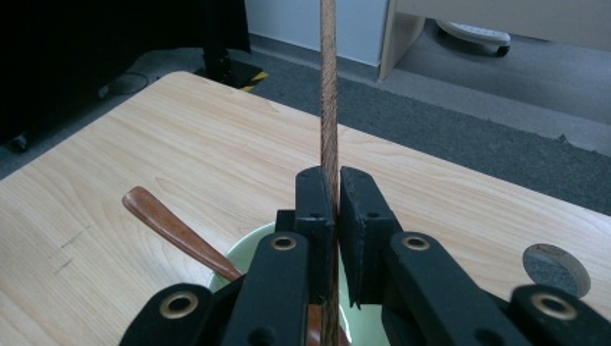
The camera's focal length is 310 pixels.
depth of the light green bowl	0.219 m.
